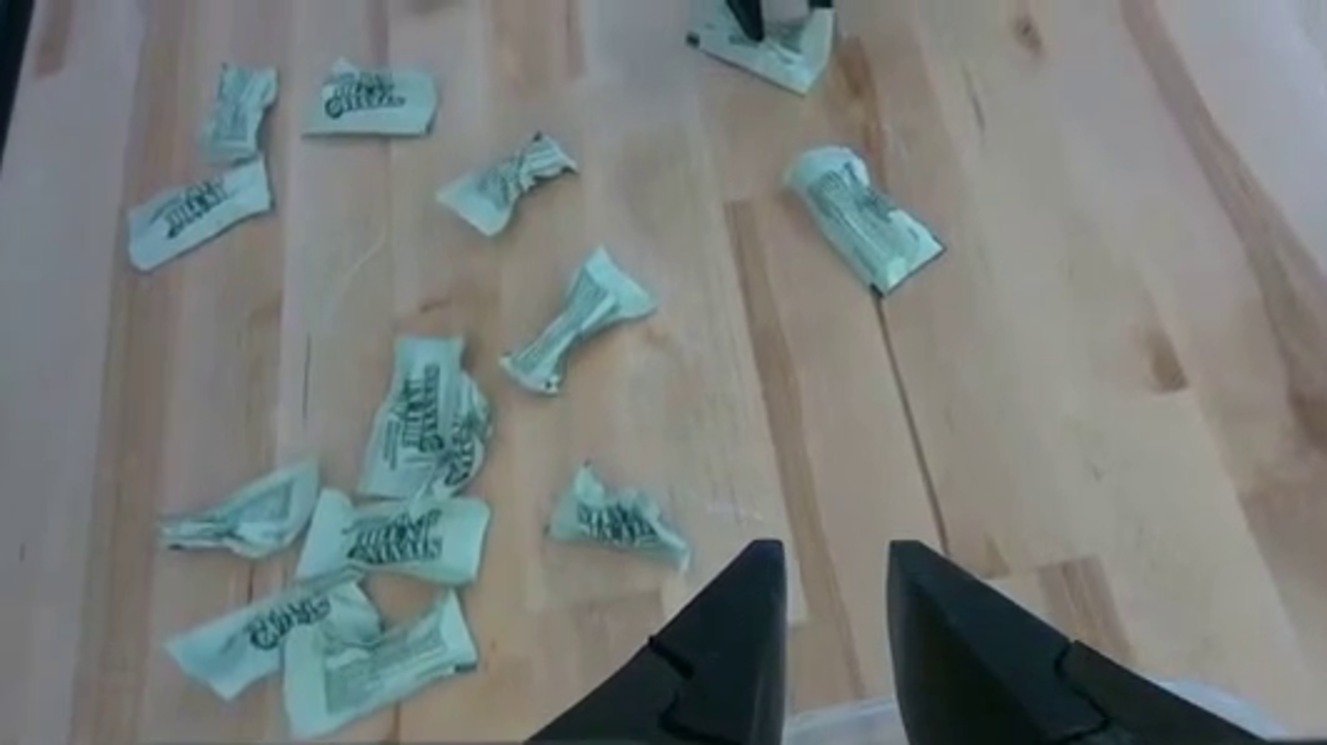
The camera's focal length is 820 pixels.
Query: Would 'it's to the right of the green-white packet @ (x=883, y=238)' be a correct hint for locating the pale green packet @ (x=483, y=196) in this photo?
Result: No.
Query: Would pushing the pale green packet @ (x=483, y=196) to the left, as seen from the camera, move it toward the green-white packet @ (x=883, y=238)?
Result: No.
